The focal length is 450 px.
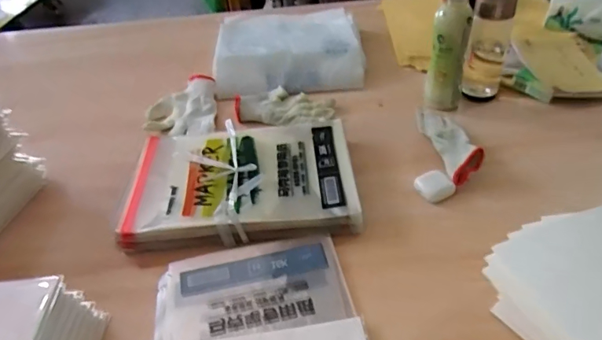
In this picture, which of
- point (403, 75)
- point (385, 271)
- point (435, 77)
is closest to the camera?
point (385, 271)

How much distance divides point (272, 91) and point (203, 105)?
0.14m

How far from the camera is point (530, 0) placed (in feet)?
3.38

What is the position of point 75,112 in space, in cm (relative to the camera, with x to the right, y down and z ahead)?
(-56.4, -14.4, 112.6)

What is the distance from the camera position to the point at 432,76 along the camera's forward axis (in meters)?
0.80

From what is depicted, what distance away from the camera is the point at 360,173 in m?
0.71

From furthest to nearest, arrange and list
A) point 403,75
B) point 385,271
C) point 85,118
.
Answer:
point 85,118
point 403,75
point 385,271

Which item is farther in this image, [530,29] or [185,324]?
[530,29]

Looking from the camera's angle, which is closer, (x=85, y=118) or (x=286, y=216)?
(x=286, y=216)

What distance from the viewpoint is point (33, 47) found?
1.09 m

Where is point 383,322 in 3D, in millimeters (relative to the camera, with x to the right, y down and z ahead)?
(92, 171, 512)

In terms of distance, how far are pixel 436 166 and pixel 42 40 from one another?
3.197 ft

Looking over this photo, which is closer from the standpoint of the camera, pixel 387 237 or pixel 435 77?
pixel 387 237

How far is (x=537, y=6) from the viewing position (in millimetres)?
1020

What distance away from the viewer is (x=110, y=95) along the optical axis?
1.14 meters

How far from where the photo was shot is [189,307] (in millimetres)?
546

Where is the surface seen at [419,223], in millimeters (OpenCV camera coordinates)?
(164, 73, 630)

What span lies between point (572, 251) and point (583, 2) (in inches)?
27.51

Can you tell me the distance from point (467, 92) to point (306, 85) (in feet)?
1.01

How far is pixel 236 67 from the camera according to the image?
0.91 meters

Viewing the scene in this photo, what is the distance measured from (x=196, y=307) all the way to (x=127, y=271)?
0.12 metres

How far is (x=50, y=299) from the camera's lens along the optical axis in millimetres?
446

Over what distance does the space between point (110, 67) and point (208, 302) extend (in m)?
0.81
